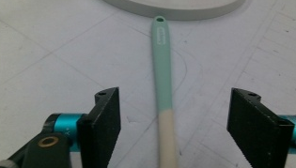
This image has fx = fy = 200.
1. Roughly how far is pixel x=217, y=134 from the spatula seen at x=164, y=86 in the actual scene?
Roughly 4.8 centimetres.
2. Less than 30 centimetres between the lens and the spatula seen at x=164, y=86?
Yes.
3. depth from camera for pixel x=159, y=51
Roughly 16.6 centimetres.
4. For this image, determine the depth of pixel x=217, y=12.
Roughly 21.0 centimetres.
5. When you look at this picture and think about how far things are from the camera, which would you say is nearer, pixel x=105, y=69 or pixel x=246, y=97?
Pixel x=246, y=97.
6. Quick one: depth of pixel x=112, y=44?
Roughly 17.7 centimetres.
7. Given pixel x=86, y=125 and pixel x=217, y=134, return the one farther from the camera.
Pixel x=217, y=134.
